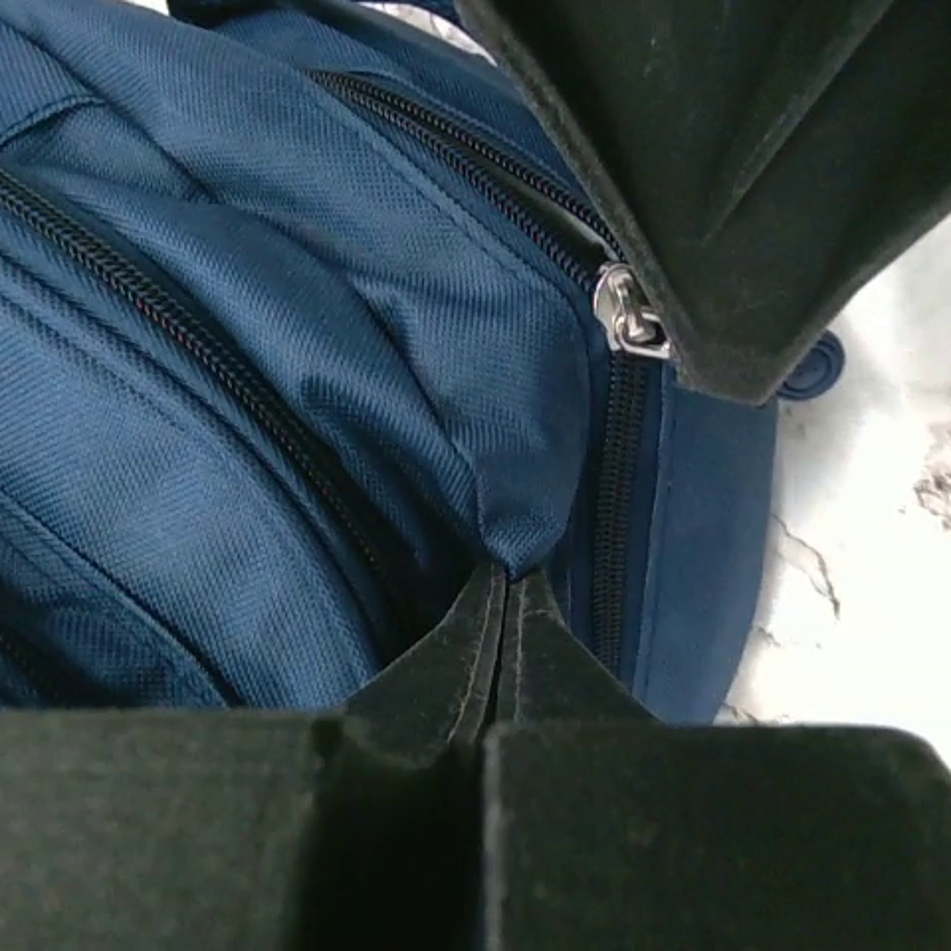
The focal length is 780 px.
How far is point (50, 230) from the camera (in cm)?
11.7
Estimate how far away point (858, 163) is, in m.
0.089
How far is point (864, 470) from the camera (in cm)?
19.6
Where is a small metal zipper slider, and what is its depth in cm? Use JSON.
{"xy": [634, 331], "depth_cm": 12.8}
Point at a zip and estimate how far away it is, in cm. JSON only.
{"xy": [22, 203], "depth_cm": 11.8}
